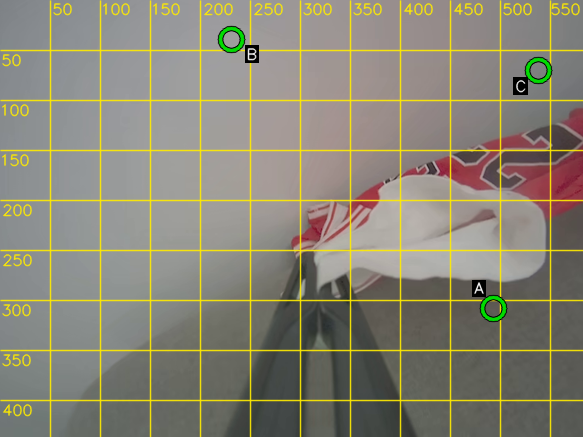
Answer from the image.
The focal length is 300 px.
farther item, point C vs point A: point C
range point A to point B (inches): 12
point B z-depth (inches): 9
